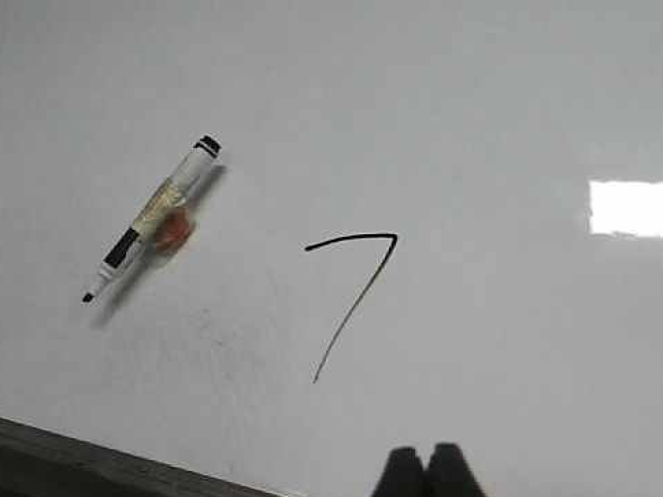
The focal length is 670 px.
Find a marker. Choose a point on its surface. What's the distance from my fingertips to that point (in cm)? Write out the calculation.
Where the fingertips would meet: pixel (428, 496), depth ≈ 11.7 cm
Marker: pixel (167, 199), depth ≈ 45.5 cm
Ahead = object depth - fingertip depth = 45.5 - 11.7 = 33.8 cm
Right of the fingertips ≈ -17.4 cm
Down from the fingertips ≈ -11.0 cm
Straight-line distance = √(ahead² + right² + down²) = √(33.8² + (-17.4)² + (-11.0)²) = 39.6 cm
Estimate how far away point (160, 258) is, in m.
0.463
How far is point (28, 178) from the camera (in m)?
0.533
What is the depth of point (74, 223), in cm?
49.9
